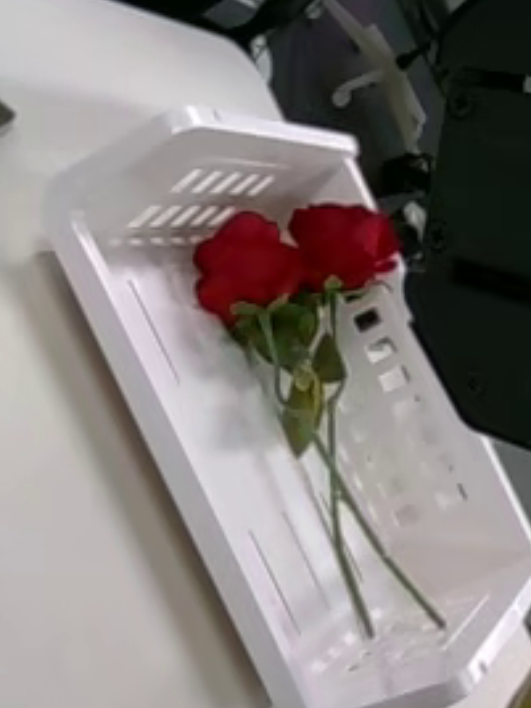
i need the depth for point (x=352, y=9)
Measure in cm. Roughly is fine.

About 398 centimeters.

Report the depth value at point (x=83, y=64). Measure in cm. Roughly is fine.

About 77 centimeters.

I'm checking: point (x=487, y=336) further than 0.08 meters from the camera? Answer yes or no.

Yes.

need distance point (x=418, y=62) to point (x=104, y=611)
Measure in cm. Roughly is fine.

About 401 centimeters.

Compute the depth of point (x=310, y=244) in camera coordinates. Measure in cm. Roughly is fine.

About 73 centimeters.

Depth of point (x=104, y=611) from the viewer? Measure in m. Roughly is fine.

About 0.53 meters.

